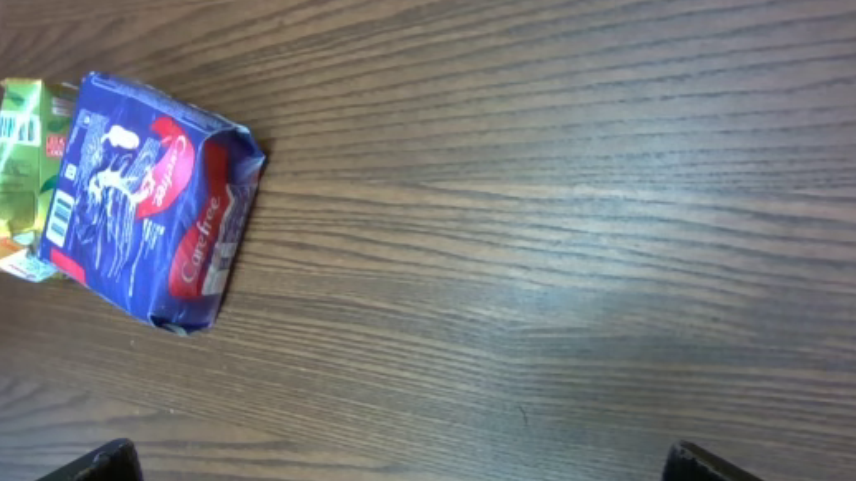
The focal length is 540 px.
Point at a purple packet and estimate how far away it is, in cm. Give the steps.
Pixel: (162, 162)
Endpoints: (115, 304), (180, 102)
Size in the image = √((180 - 115)² + (304 - 102)²) = 212 px
True size ≈ 12.4 cm
Distance = focal length × true size / size in the image = 540 × 12.4 / 212 = 31.6 cm
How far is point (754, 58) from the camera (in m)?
0.248
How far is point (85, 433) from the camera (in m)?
0.403
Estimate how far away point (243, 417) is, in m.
0.350
